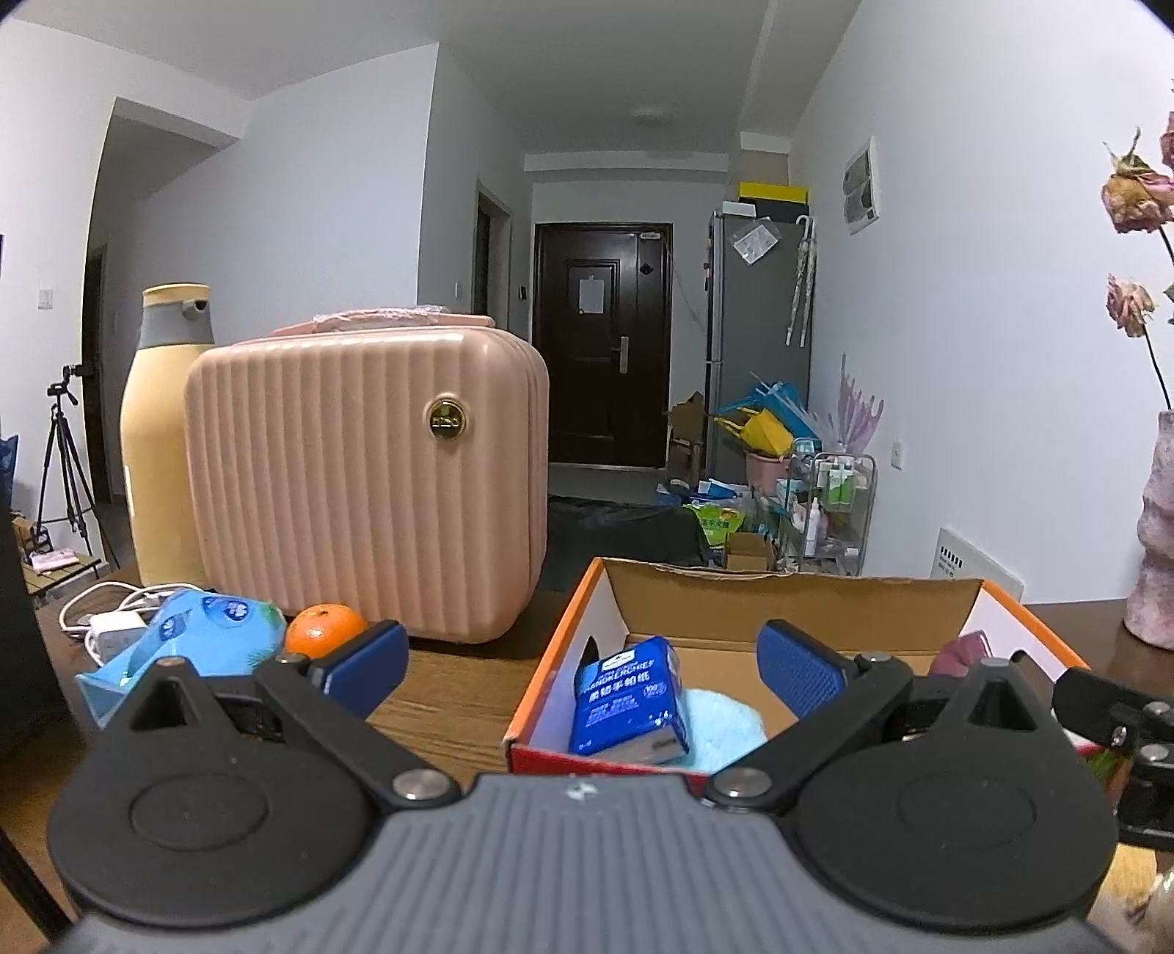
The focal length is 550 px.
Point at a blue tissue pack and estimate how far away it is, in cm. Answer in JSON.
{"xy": [629, 707], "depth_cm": 25.2}
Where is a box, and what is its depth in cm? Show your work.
Pixel: (748, 551)
Edge pixels: (725, 550), (774, 553)
Apparent span = √((774 - 725)² + (553 - 550)²) = 49 px
Actual span ≈ 19.6 cm
Distance from the camera = focal length · actual span / apparent span = 550 · 19.6 / 49 = 220.0 cm
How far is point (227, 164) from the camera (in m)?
2.378
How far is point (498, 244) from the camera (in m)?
3.780
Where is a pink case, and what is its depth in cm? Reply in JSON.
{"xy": [328, 492], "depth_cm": 37.1}
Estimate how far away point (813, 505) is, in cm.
187.6
